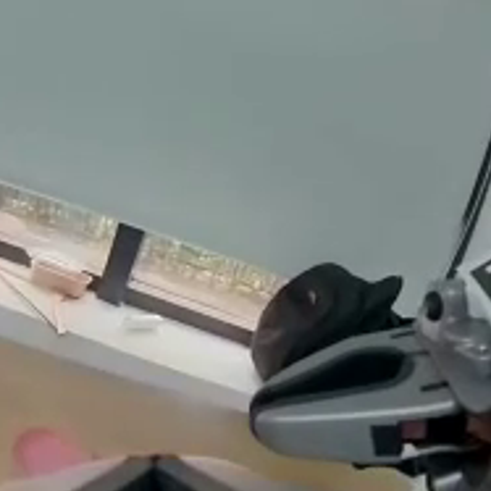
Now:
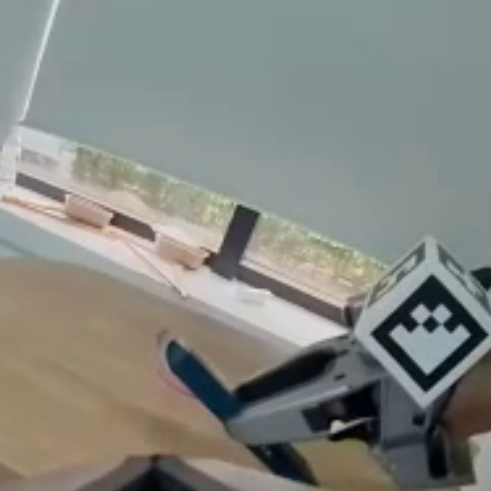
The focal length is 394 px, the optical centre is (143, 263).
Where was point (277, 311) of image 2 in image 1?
[170, 337]
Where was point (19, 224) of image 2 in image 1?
out of view
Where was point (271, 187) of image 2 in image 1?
[165, 208]
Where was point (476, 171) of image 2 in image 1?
[373, 176]
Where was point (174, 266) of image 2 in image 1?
[52, 296]
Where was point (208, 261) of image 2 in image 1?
[93, 286]
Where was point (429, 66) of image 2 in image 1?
[320, 68]
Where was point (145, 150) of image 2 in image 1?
[15, 168]
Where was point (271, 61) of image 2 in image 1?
[151, 65]
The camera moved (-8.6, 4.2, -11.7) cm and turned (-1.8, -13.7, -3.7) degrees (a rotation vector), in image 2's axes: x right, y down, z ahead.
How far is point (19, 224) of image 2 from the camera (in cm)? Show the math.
Match in image 1: out of view, so can't triangulate
Estimated depth ≈ 119.6 cm
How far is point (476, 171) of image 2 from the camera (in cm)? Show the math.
Match in image 1: (373, 176)
Lens distortion: too large to triangulate
Estimated depth ≈ 90.2 cm
